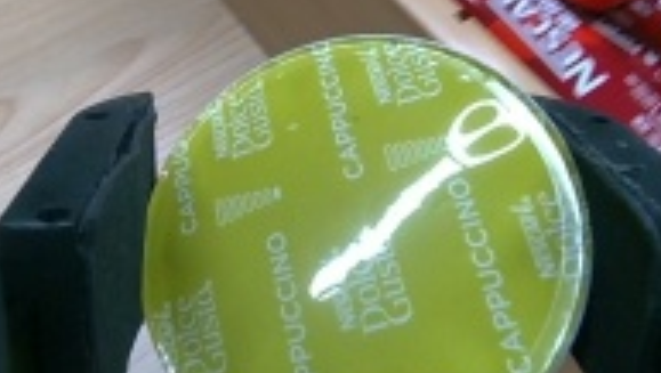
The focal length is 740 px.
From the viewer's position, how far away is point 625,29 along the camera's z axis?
200 millimetres

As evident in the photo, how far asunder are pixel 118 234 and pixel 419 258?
0.099ft

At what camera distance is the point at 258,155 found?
0.080m

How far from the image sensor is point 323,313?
0.240ft

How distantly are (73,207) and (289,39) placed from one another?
178 mm

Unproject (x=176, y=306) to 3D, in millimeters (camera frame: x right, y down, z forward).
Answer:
(-16, 12, 77)

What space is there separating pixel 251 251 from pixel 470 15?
122 mm

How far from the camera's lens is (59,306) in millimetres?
69

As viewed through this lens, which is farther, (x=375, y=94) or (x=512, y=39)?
(x=512, y=39)

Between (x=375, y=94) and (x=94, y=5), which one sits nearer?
(x=375, y=94)

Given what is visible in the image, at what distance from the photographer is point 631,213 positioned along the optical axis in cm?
7.5

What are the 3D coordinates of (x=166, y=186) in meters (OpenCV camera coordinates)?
(-0.018, 0.000, 0.082)

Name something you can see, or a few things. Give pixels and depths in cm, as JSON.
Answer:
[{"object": "round yellow-green capsule", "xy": [368, 254], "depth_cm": 7.4}]

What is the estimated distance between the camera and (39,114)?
23.7cm

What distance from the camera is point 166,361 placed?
0.075 m

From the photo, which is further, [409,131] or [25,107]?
[25,107]

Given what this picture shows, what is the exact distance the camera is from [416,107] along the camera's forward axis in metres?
0.079
